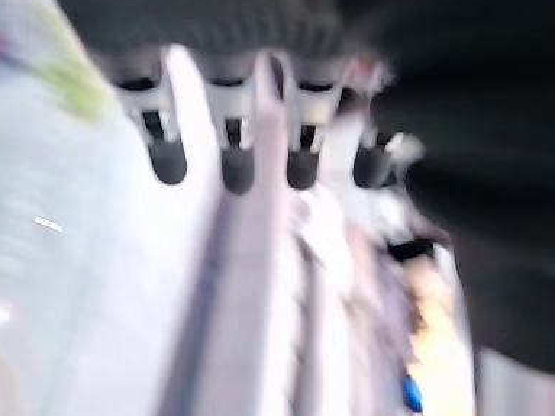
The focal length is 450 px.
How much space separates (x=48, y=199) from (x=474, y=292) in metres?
0.544

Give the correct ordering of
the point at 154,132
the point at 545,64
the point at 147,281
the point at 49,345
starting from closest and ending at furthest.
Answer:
the point at 545,64 → the point at 154,132 → the point at 49,345 → the point at 147,281

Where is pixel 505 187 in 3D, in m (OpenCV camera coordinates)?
(0.034, -0.003, 0.071)

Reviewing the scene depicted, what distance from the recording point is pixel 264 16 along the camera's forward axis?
0.099 metres

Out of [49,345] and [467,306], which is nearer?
[467,306]

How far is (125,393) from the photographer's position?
579 millimetres

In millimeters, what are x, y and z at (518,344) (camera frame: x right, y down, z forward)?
(50, 28, 91)

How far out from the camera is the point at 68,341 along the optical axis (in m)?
0.523

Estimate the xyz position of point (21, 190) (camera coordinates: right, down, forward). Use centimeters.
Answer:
(-28.2, -1.7, 50.7)

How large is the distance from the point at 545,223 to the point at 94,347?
0.589 meters

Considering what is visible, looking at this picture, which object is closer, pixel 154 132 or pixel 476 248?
pixel 476 248

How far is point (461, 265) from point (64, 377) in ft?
1.775

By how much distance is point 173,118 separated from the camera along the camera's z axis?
0.608 ft

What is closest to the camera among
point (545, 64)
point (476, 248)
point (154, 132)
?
point (545, 64)

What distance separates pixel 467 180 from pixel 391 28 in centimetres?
2.6

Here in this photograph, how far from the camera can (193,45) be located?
0.120 meters

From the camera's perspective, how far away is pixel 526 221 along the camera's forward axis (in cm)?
6.7

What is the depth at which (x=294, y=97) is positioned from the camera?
0.614 ft

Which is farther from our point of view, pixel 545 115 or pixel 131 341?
pixel 131 341

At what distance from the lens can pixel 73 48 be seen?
592mm

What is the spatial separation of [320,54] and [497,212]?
0.220 feet

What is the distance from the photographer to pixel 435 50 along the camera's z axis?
2.59 inches

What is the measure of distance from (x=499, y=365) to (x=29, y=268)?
516 millimetres
